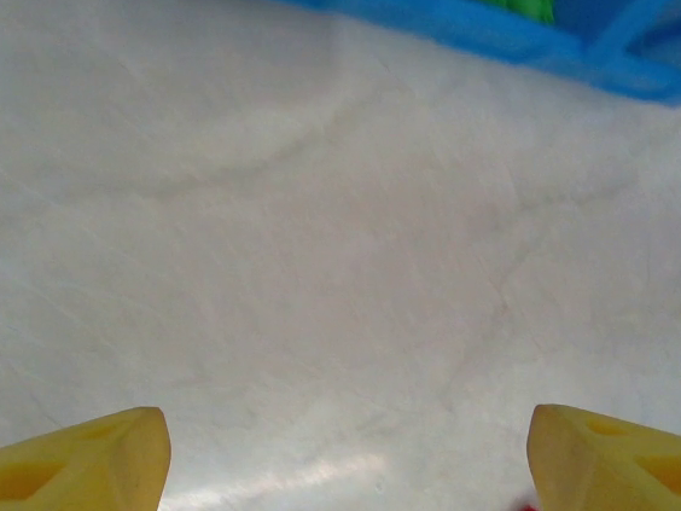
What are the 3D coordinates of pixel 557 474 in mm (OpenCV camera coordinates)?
(38, 38, 82)

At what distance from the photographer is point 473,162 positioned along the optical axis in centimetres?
35.1

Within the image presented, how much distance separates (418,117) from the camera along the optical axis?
0.33 metres

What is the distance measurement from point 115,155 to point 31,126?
39mm

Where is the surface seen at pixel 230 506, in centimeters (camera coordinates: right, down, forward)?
(-6.4, 14.5, 27.4)

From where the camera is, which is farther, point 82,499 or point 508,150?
point 508,150

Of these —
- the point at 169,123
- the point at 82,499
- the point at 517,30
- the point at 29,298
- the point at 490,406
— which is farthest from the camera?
the point at 490,406

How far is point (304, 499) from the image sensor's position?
0.966 feet

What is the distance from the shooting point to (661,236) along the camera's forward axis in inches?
17.98

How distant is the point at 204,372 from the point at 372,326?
110 mm

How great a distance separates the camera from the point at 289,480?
29.0cm

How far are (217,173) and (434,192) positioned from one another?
0.495 ft

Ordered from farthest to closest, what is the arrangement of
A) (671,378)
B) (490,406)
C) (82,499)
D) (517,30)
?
1. (671,378)
2. (490,406)
3. (517,30)
4. (82,499)

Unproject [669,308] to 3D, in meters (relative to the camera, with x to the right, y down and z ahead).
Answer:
(0.327, 0.053, 0.464)

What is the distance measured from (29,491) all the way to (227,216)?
20.9 centimetres

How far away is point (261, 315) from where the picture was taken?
281 mm

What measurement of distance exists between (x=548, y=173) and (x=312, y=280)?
0.23m

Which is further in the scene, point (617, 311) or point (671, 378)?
point (671, 378)

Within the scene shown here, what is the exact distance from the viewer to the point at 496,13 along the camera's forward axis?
11.26 inches

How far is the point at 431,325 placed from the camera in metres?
0.34

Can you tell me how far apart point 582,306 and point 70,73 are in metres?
0.41

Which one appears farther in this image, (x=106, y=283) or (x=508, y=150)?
(x=508, y=150)

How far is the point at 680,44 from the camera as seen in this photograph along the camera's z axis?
40.3 centimetres
